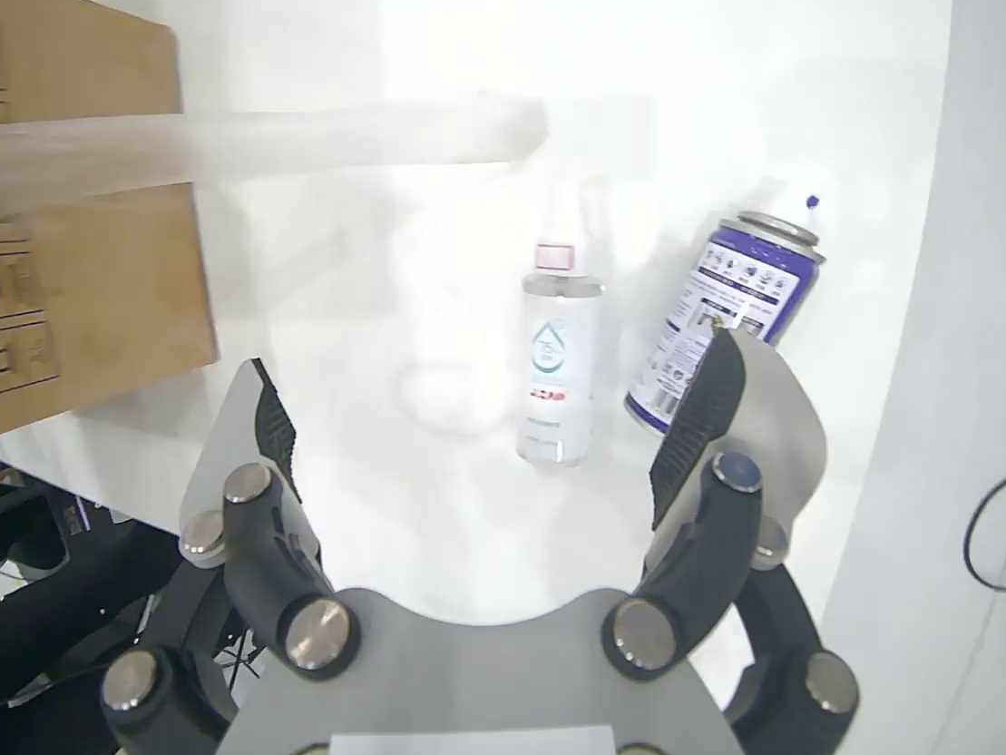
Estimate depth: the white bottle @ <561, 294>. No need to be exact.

20 cm

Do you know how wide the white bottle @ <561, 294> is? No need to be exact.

4 cm

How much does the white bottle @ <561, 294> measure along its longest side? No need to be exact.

14 cm

